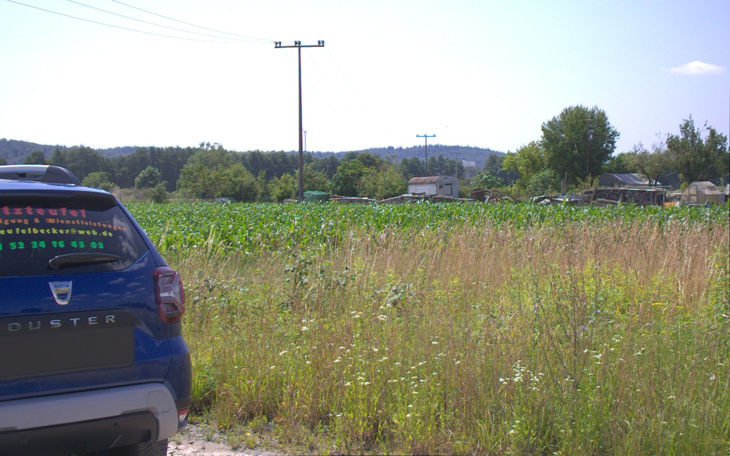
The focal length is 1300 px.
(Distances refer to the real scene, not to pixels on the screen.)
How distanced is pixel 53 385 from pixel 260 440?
9.41ft

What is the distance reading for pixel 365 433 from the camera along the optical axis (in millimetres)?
7879

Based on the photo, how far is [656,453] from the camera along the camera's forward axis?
22.2 ft

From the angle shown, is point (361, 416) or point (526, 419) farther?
point (361, 416)

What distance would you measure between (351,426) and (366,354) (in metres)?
1.09

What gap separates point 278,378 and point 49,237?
327 cm

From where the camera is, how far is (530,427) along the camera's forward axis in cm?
713

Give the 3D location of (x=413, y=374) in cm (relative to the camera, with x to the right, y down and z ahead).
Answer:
(32, 95, 818)

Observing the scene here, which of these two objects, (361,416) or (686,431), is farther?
(361,416)

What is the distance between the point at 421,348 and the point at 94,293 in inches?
148

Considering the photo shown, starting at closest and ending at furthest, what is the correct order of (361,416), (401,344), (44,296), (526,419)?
(44,296), (526,419), (361,416), (401,344)

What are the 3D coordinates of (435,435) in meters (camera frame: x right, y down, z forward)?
(0.42, 1.21, 7.51)

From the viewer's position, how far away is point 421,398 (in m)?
7.91

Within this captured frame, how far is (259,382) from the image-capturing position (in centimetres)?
894

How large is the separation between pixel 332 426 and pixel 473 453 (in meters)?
1.29

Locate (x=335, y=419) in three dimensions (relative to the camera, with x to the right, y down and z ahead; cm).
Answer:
(-17, 126, 845)

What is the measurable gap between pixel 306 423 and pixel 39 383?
3269mm

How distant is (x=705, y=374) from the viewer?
756 cm

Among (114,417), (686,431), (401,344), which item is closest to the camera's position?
(114,417)

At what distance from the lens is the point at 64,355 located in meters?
5.54

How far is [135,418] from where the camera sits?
5.69 metres

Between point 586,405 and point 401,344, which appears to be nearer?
point 586,405

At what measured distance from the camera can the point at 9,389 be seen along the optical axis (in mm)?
5367
